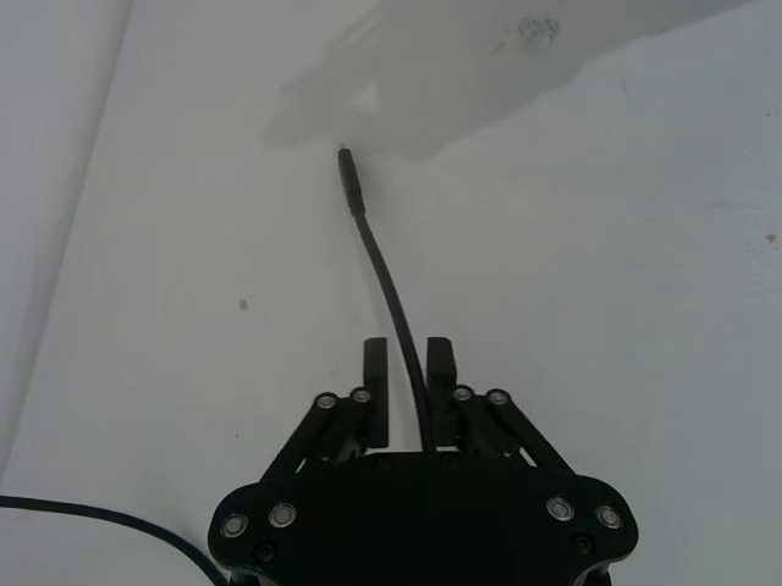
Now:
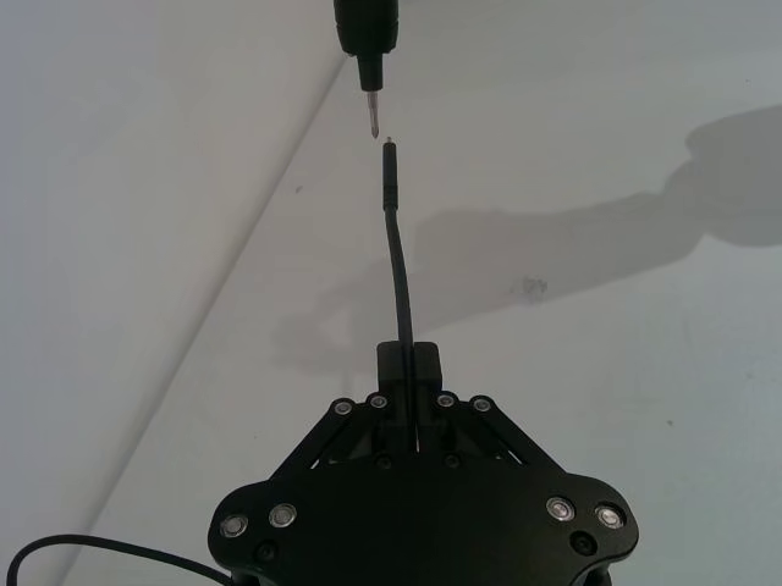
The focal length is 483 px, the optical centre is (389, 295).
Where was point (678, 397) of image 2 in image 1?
[771, 180]
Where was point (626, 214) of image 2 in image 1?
out of view
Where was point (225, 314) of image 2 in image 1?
[112, 141]
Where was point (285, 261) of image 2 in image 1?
[177, 53]
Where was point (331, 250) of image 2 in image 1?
[236, 25]
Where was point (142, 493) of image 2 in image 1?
[53, 382]
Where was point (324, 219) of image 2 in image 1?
out of view
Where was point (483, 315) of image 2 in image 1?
[457, 88]
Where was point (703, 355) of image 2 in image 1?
out of view
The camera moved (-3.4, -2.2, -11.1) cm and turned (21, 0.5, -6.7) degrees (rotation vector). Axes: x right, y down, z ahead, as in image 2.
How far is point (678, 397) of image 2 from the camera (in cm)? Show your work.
Same point in image 1: (771, 180)
Lens distortion: small
With the camera's turn undone = (771, 180) rotated by (-21, -0.5, 6.7) degrees = (764, 404)
Parallax in x = 764 − 678 = 86 px
Pixels from centre = 764 − 389 = 375 px
Depth = (focal length × move right − pixels from centre × move ahead) ÷ parallax = (483 × (-3.4) − 375 × (-11.1)) ÷ 86 = (-1642.2 − (-4162.5)) ÷ 86 = 2520.3 ÷ 86 = 29.3 cm
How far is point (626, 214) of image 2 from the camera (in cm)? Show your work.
Same point in image 1: out of view, so can't triangulate
Depth ≈ 39.9 cm
